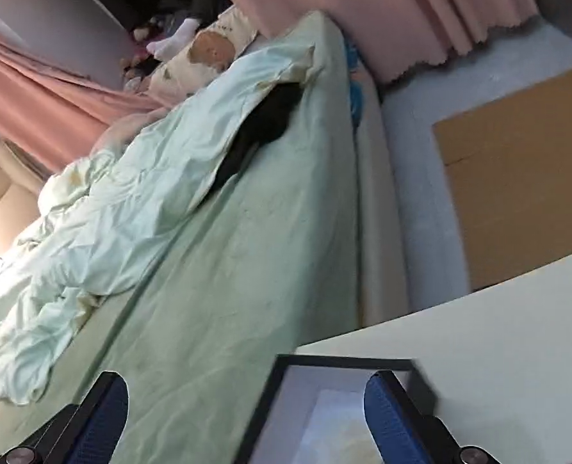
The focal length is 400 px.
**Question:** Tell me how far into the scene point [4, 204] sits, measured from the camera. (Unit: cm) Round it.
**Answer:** 188cm

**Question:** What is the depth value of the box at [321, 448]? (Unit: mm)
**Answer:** 247mm

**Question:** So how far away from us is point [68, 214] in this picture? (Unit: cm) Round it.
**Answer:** 124cm

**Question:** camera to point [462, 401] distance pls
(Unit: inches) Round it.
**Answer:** 8in

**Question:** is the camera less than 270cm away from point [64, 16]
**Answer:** yes

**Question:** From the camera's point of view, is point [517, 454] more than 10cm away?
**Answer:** yes

